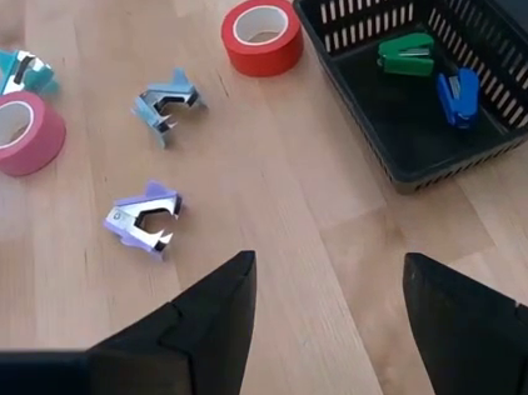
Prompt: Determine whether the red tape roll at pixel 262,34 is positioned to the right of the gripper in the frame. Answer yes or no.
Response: no

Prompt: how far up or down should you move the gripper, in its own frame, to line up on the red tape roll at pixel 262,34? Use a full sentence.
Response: For the arm to point straight at the red tape roll at pixel 262,34, its up/down shift in the gripper frame is 6.7 cm up.

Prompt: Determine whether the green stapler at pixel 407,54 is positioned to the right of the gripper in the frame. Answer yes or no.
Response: yes

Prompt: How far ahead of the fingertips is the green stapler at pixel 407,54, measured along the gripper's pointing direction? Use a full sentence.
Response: Only counting the approach direction, the green stapler at pixel 407,54 is forward of the fingertip plane by 21.3 cm.

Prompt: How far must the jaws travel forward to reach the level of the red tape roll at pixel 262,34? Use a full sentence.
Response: The axial distance from the jaws to the red tape roll at pixel 262,34 is 26.3 cm.

